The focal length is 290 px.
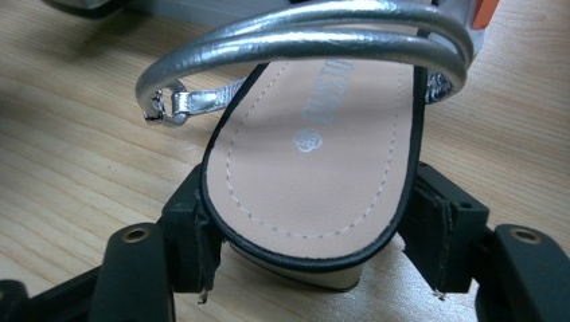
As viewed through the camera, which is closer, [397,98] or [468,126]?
[397,98]

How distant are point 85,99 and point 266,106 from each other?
0.132m

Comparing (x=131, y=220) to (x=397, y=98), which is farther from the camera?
(x=131, y=220)

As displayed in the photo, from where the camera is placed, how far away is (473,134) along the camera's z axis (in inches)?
5.25

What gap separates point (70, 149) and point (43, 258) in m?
0.051

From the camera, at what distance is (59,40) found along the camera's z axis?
0.596 ft

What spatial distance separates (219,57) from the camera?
5.3 centimetres

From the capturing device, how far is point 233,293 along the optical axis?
4.16 inches

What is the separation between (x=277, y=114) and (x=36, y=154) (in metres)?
0.136

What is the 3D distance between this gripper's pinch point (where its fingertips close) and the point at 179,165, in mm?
60

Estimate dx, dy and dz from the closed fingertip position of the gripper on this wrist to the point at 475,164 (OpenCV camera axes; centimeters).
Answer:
(7.4, -0.5, 1.4)

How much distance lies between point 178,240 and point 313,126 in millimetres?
40

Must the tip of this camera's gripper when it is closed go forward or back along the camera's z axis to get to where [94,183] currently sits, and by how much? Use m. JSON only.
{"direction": "forward", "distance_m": 0.018}

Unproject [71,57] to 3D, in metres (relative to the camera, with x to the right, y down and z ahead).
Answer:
(-0.127, -0.062, 0.174)

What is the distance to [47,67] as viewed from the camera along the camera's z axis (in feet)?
0.557

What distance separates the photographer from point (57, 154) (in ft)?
0.457

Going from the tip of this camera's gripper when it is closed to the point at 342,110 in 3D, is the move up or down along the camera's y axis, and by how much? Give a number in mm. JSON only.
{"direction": "up", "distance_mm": 19}

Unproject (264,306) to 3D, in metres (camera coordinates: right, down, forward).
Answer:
(-0.007, 0.052, 0.103)

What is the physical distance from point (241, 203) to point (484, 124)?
12.9 cm

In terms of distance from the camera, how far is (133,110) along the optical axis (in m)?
0.150

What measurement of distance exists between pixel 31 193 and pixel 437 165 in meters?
0.180

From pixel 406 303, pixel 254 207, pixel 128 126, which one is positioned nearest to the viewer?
pixel 254 207

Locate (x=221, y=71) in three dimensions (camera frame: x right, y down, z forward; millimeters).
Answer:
(-35, -49, 161)

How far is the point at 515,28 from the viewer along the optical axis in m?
0.166

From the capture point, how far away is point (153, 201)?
125mm

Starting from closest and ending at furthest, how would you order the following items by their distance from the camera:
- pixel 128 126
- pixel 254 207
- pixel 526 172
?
pixel 254 207, pixel 526 172, pixel 128 126

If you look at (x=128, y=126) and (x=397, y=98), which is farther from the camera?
(x=128, y=126)
